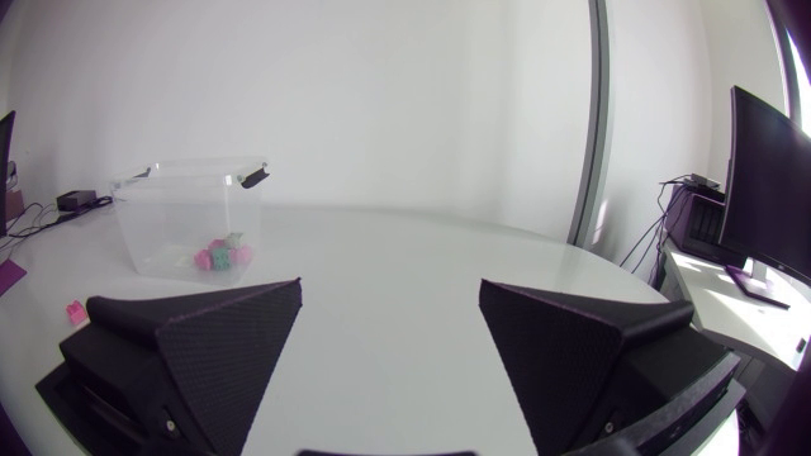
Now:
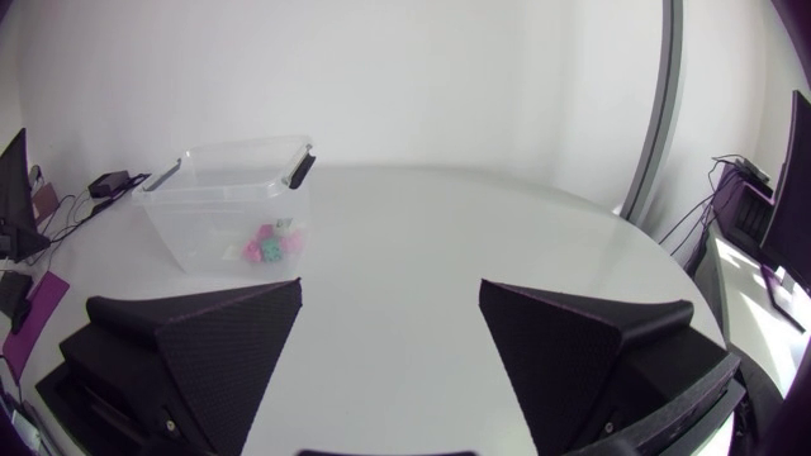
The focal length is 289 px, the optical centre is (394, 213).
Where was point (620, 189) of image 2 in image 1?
[565, 220]
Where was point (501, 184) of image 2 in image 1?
[445, 218]
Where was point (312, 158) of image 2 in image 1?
[265, 174]
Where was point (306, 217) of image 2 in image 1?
[256, 232]
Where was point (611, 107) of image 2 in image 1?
[550, 141]
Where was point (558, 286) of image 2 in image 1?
hidden
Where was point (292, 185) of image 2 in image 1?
[244, 184]
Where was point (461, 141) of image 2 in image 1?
[407, 181]
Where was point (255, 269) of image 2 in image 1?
[204, 275]
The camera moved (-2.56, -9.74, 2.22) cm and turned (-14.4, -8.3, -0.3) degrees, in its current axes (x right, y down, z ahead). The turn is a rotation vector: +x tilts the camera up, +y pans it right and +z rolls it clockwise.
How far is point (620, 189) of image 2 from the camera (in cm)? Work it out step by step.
In image 1: (565, 220)
Lens distortion: too large to triangulate
Depth ≈ 75.2 cm
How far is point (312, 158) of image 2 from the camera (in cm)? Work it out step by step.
In image 1: (265, 174)
Lens distortion: too large to triangulate
Depth ≈ 41.9 cm
